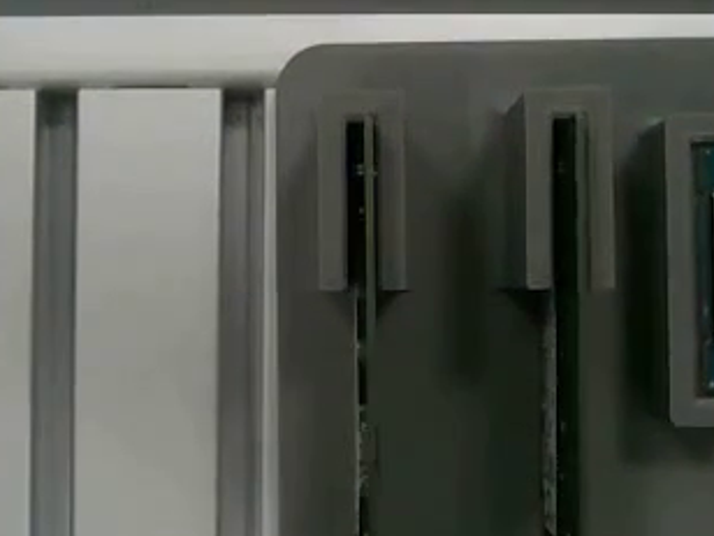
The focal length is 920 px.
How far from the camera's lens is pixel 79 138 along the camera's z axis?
18.9 cm

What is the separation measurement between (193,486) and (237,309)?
3.8 centimetres

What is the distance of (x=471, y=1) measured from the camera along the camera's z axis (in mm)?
191

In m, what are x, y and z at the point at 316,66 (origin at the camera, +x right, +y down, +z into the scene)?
(-0.008, -0.041, 0.183)

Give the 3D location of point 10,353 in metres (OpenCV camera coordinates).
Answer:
(-0.074, 0.018, 0.189)

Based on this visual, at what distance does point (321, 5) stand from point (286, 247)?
0.052 m

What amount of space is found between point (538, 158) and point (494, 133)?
0.024 metres

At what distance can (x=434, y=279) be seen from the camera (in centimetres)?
18.2

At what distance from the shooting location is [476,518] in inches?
7.11

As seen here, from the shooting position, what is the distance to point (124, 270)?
190mm

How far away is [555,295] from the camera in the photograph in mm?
168

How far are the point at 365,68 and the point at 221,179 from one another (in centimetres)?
3.8

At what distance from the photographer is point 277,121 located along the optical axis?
18.4 cm

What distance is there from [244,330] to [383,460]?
3.9cm

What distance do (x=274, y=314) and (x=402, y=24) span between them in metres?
0.066

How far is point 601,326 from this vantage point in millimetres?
182

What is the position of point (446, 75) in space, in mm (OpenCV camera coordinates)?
(18, -38, 183)

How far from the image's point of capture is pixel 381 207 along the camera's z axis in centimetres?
16.1
